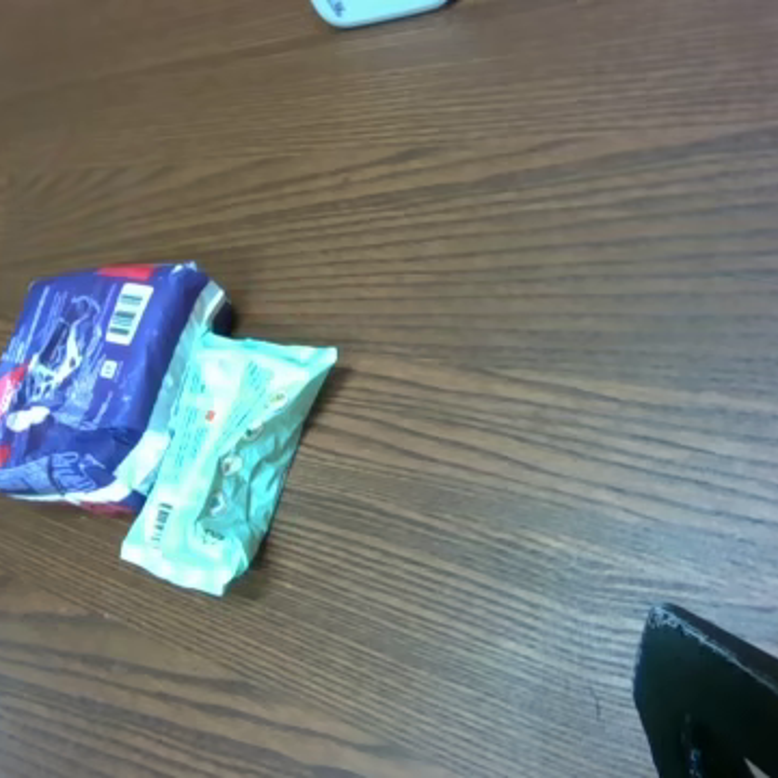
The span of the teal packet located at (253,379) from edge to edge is 6 centimeters.
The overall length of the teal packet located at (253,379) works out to 12 centimeters.
